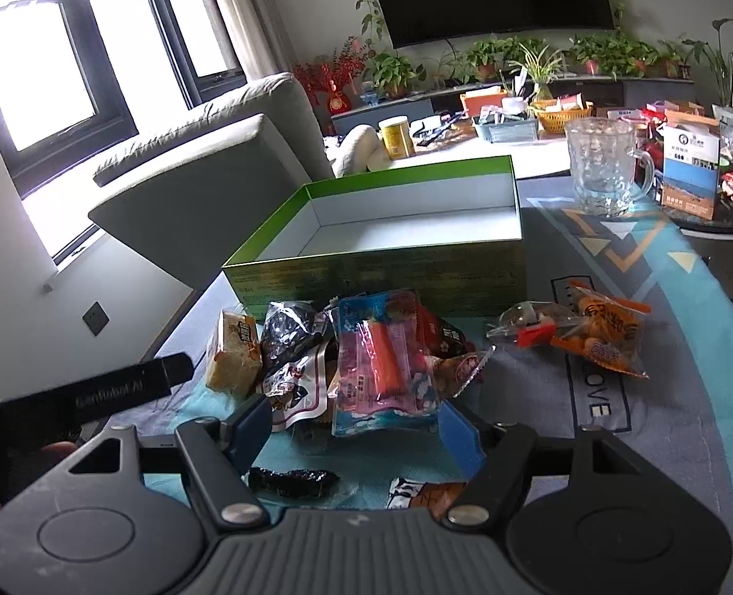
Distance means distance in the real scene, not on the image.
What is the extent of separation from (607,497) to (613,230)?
382 mm

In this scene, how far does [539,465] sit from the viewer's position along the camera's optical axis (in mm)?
81

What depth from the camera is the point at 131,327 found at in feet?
3.981

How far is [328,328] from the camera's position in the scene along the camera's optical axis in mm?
289

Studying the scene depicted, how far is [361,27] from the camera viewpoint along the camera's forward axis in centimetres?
216.8

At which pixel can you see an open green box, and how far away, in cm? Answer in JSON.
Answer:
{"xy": [383, 271], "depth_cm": 30.6}

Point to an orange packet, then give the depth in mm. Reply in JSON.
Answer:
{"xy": [595, 336], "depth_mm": 213}

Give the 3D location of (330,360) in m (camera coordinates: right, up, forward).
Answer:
(-0.027, -0.048, 0.292)

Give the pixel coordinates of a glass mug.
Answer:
(603, 173)

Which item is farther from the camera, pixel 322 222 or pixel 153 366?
pixel 322 222

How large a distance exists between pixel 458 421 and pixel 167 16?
7.663 feet

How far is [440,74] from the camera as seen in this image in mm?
2292

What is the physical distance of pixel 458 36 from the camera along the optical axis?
6.886 feet

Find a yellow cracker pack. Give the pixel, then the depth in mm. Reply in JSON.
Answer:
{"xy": [235, 352], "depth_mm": 284}

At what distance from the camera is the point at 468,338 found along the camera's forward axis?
290 millimetres

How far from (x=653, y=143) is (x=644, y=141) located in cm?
2.9

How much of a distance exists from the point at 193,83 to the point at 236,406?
2.070 m

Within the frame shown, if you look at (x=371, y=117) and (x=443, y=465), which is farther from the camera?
(x=371, y=117)

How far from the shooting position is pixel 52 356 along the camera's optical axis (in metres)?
0.870

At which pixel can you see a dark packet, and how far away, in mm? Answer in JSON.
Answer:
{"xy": [292, 328], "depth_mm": 292}

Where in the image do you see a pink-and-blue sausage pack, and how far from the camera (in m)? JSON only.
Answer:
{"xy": [385, 370], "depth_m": 0.230}

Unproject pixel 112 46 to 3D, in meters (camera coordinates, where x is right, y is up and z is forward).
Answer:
(-1.155, 1.178, 1.207)

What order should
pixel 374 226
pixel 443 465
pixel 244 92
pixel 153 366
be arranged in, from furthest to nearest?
pixel 244 92 > pixel 374 226 > pixel 443 465 > pixel 153 366
